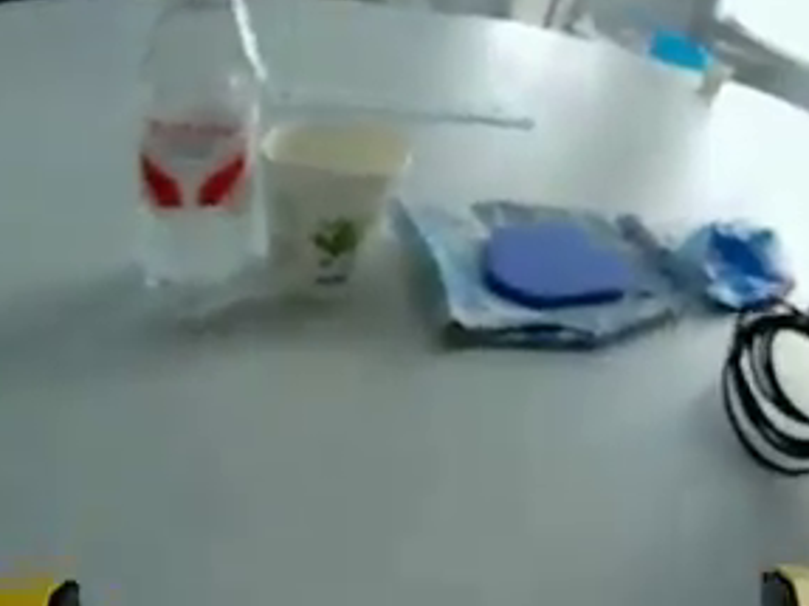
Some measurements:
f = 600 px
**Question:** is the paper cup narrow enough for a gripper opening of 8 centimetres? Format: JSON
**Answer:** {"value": true}

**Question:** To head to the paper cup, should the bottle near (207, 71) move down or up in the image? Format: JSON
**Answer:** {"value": "down"}

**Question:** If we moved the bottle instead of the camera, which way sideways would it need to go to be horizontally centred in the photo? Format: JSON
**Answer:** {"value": "right"}

